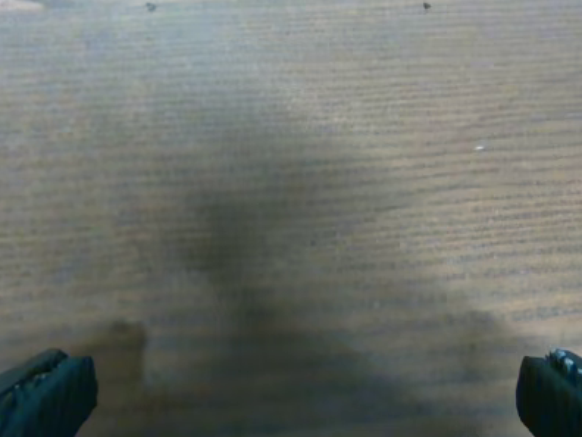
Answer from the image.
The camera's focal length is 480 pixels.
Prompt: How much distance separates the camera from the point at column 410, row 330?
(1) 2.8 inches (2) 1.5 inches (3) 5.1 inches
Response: (3)

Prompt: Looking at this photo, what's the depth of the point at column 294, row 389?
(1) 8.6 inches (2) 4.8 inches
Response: (2)

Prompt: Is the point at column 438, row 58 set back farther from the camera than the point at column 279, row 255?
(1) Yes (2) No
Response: (1)

